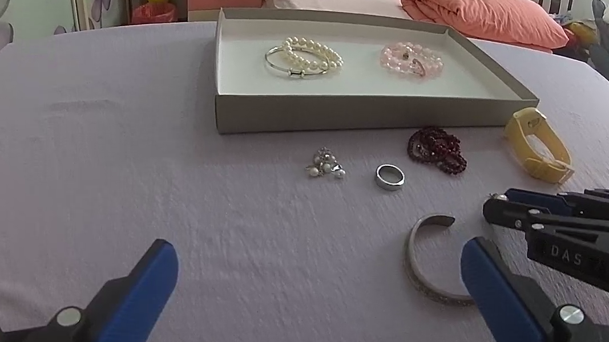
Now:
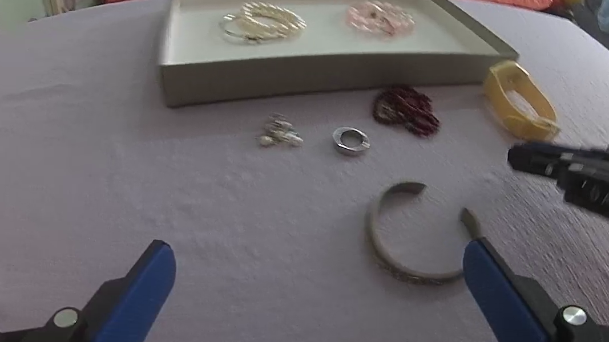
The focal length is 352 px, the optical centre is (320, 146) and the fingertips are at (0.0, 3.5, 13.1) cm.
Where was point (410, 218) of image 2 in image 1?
[441, 247]
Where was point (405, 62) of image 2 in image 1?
[437, 106]
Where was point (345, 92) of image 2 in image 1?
[383, 131]
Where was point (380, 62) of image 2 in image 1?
[415, 105]
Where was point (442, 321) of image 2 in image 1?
[467, 339]
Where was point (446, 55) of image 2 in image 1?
[474, 99]
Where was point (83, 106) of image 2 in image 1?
[133, 125]
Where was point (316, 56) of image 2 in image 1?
[359, 96]
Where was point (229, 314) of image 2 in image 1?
[283, 326]
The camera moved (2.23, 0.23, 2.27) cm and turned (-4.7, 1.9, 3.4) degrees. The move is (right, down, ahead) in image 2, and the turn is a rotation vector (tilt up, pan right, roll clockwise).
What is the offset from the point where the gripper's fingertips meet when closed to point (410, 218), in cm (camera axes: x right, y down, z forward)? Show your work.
In image 1: (441, 247)
Lens distortion: too large to triangulate
Estimated depth ≈ 19.2 cm
Right of the camera ≈ 5.1 cm
Down from the camera ≈ 4.0 cm
From the fingertips = (right, down, depth) - fingertips = (5.1, 4.0, 19.2) - (0.0, 3.5, 13.1) = (5.1, 0.5, 6.1) cm
Would the fingertips close on that exact spot? no
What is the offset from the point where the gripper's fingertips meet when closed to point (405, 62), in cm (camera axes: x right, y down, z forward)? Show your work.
In image 1: (437, 106)
Lens distortion: too large to triangulate
Estimated depth ≈ 26.8 cm
Right of the camera ≈ 6.8 cm
Down from the camera ≈ -6.7 cm
From the fingertips = (right, down, depth) - fingertips = (6.8, -6.7, 26.8) - (0.0, 3.5, 13.1) = (6.8, -10.2, 13.7) cm
Would the fingertips close on that exact spot? no
